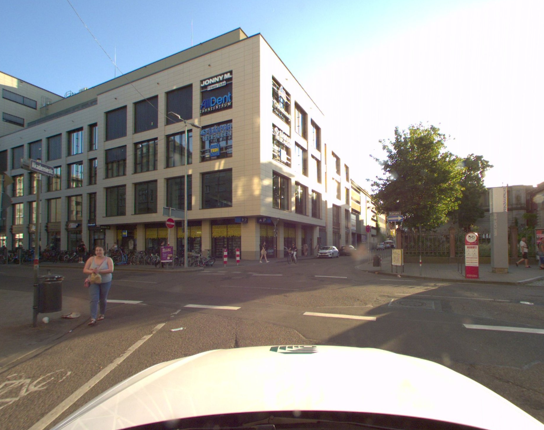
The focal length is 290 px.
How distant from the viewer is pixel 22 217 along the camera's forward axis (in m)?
45.5

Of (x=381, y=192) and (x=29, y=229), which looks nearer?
(x=381, y=192)

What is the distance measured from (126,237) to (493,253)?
34518mm

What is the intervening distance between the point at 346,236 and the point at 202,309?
2081 inches

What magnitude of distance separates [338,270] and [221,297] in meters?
11.0

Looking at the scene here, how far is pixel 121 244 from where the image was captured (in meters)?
34.9

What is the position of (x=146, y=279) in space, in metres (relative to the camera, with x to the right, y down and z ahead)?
(-5.75, 2.98, 13.36)

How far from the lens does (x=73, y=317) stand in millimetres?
6540

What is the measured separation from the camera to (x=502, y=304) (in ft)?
22.7

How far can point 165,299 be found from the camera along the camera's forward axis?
8.42 meters

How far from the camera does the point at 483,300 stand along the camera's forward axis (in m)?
7.31

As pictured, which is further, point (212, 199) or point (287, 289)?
point (212, 199)

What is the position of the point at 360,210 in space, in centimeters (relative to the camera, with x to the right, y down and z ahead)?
(2117, -102, 6729)

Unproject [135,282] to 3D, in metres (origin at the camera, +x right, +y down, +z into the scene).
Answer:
(-5.78, 2.87, 12.40)

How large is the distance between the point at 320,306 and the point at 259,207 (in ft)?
57.7

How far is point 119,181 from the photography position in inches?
1308

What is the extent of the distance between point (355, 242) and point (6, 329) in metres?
62.0

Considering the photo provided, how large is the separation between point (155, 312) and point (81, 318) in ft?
4.90

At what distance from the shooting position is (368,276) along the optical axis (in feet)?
47.5

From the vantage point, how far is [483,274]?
1371cm

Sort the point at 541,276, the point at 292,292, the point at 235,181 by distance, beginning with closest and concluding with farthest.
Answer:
1. the point at 292,292
2. the point at 541,276
3. the point at 235,181

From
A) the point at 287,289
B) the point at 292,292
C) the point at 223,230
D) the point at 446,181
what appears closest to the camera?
the point at 292,292

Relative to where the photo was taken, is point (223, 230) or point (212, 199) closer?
point (223, 230)
